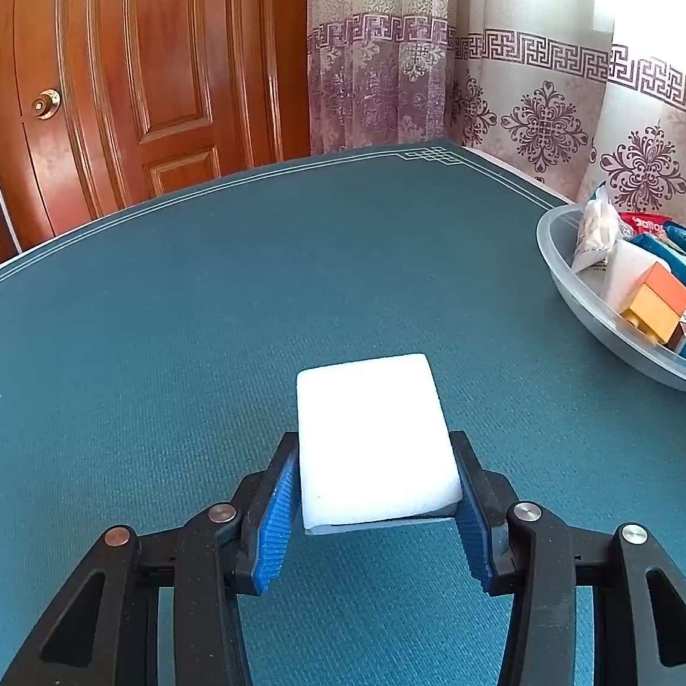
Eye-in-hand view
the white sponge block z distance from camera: 11cm
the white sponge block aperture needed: 4cm
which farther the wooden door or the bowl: the wooden door
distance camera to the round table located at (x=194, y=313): 23cm
